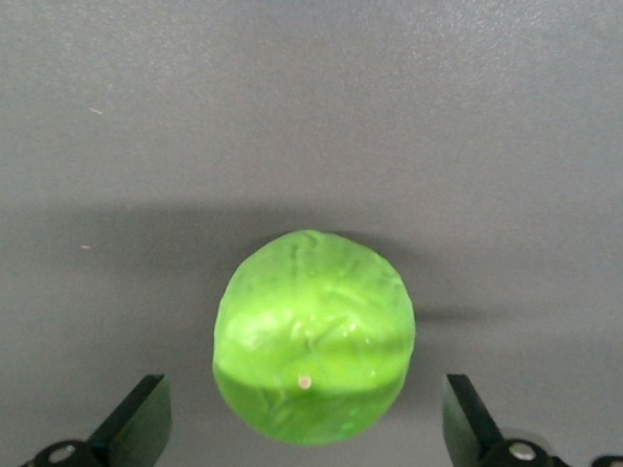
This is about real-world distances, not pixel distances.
(1) Tell me the distance between point <559, 195> and point <417, 314>.
Solution: Somewhere around 8 centimetres.
(2) Between point <563, 34> and point <591, 342>, how far is it?
Solution: Around 13 centimetres.
(3) Say the depth of point <559, 195>.
Solution: The depth is 19 centimetres.
(4) How far from the camera would you say point <512, 388> is?
Solution: Somewhere near 21 centimetres.
